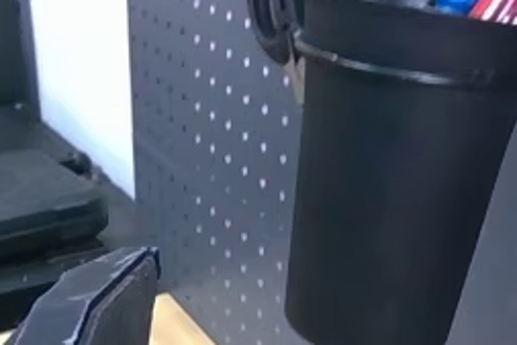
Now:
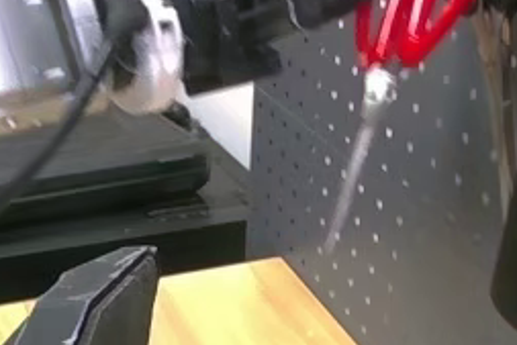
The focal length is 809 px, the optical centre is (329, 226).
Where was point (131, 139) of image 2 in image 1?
[28, 190]
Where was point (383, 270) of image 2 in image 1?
[252, 298]
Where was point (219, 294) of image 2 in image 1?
hidden
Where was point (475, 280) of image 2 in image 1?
hidden
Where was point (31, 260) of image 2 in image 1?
out of view
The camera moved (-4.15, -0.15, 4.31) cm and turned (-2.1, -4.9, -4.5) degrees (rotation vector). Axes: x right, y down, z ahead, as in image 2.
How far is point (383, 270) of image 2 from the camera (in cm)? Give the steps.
Same point in image 1: (252, 298)
Lens distortion: small
With the camera's turn undone = (252, 298) rotated by (2.1, 4.9, 4.5) degrees = (317, 264)
Shift in x = 317 - 383 = -66 px
Pixels from centre = 317 - 329 = -12 px
Depth = (focal length * move right - pixels from centre * move ahead) / shift = (809 * (-4.15) - (-12) * 4.31) / (-66) = (-3357.35 - (-51.72)) / (-66) = -3305.63 / (-66) = 50.1 cm
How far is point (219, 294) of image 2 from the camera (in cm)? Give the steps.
Same point in image 1: hidden, so can't triangulate
Depth ≈ 60.2 cm
